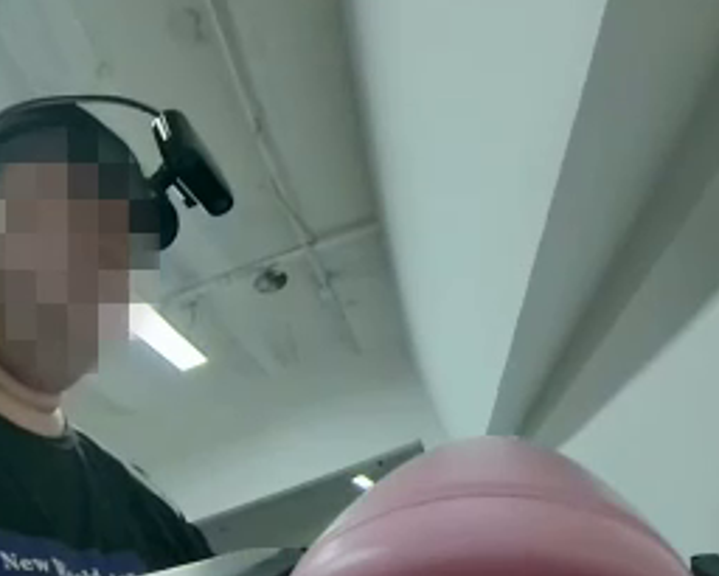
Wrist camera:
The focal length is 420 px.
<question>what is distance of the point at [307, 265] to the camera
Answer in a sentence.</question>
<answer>Measured from the camera, the point at [307, 265] is 2948 millimetres away.</answer>
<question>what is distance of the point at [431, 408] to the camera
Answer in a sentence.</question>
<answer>Measured from the camera, the point at [431, 408] is 3566 millimetres away.</answer>
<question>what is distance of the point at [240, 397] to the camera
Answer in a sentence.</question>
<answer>Measured from the camera, the point at [240, 397] is 4062 millimetres away.</answer>
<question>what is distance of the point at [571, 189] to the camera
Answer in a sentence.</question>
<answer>Measured from the camera, the point at [571, 189] is 412 millimetres away.</answer>
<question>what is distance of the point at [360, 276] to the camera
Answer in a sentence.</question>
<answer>Measured from the camera, the point at [360, 276] is 3108 millimetres away.</answer>
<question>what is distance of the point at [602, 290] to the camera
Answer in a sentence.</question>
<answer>Measured from the camera, the point at [602, 290] is 642 millimetres away.</answer>
